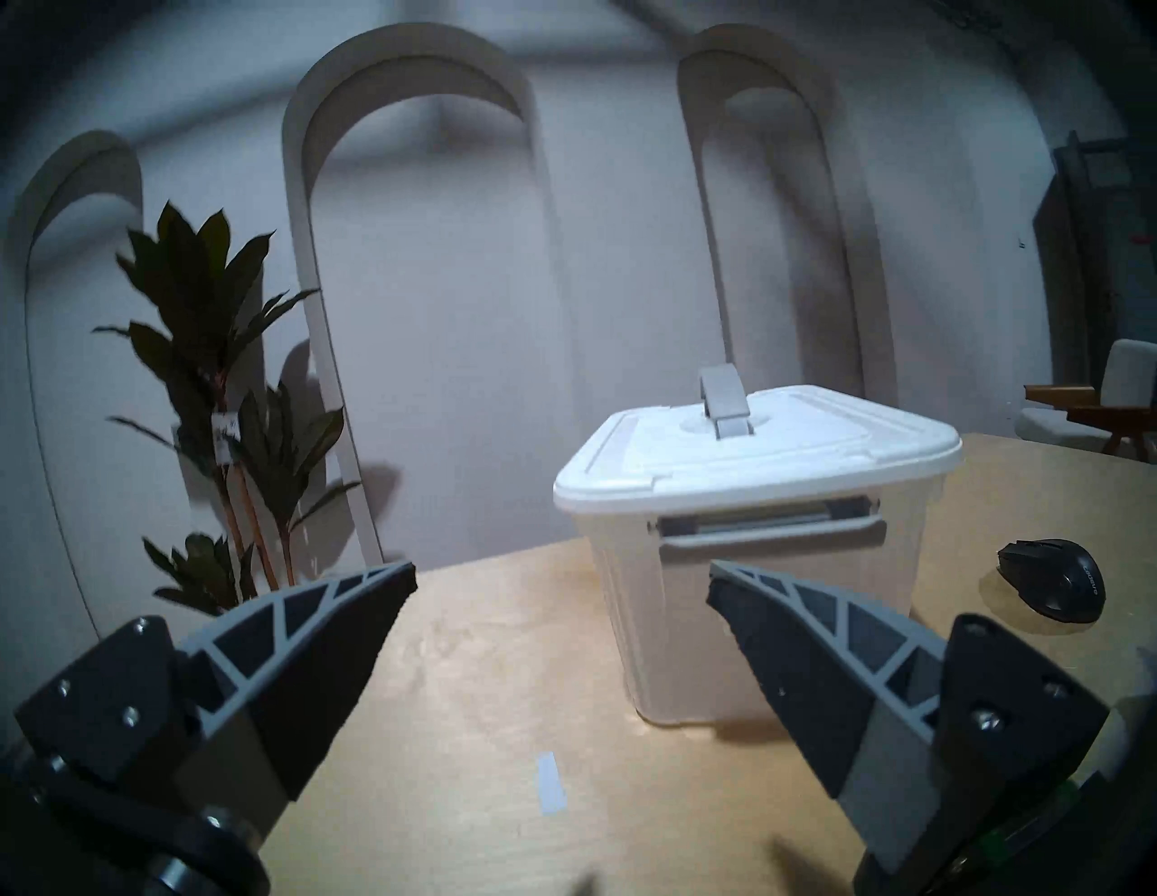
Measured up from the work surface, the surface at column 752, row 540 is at 13.9 cm.
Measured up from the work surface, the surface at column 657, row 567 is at 12.9 cm.
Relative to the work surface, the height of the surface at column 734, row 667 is 5.4 cm.
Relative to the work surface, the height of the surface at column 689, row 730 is 0.0 cm.
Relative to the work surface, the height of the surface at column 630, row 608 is 10.3 cm.
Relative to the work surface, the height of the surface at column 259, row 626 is 20.4 cm.
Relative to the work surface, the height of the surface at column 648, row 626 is 9.0 cm.
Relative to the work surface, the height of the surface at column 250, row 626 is 20.5 cm.
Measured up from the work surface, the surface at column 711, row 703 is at 2.5 cm.
